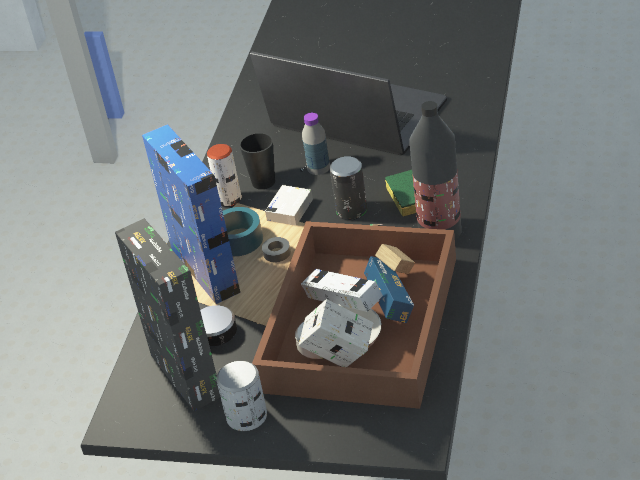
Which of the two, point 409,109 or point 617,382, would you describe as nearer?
point 409,109

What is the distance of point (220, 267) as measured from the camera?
253.0 centimetres

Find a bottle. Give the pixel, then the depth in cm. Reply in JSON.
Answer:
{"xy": [315, 145], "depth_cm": 280.8}

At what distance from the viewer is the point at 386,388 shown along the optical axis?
2287mm

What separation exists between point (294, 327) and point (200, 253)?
23.1 cm

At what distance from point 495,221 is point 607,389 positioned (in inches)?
30.65

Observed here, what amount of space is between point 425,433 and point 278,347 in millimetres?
345

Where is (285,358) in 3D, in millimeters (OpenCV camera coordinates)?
(-64, 221, 2433)

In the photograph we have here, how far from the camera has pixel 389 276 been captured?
2479 millimetres

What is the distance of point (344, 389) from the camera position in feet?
7.595

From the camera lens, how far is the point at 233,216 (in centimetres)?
272.6

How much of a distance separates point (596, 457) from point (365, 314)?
115.2cm

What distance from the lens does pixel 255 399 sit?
89.43 inches

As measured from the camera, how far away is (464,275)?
100.48 inches

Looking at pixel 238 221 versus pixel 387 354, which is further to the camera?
pixel 238 221

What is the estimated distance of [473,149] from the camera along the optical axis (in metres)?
2.859

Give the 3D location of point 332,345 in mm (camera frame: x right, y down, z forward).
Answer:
(22, 184, 2277)

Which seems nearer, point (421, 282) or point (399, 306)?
point (399, 306)
